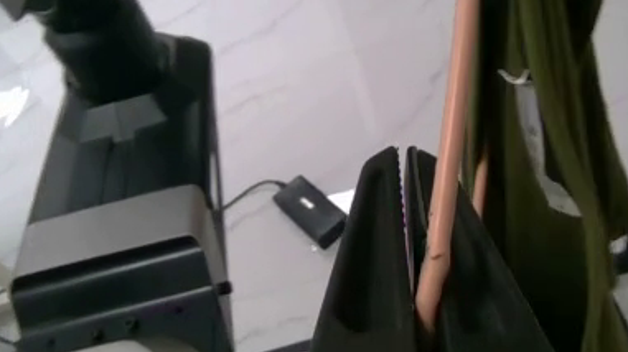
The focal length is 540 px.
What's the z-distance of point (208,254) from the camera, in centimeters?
39.6 centimeters
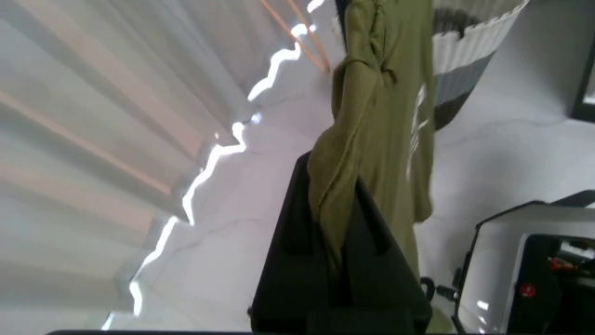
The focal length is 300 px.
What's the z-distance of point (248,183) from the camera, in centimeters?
132.5 centimeters
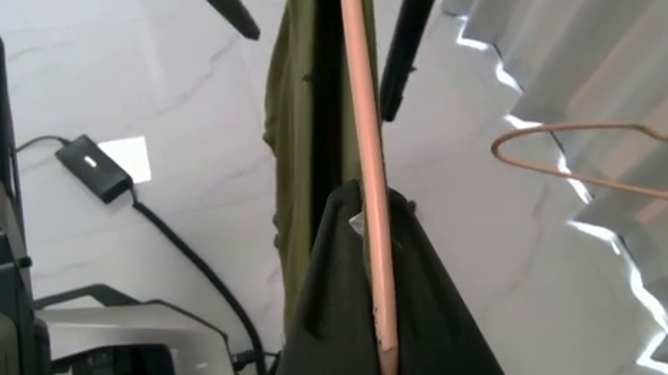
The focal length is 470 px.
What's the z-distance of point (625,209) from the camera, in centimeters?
126.0 centimeters
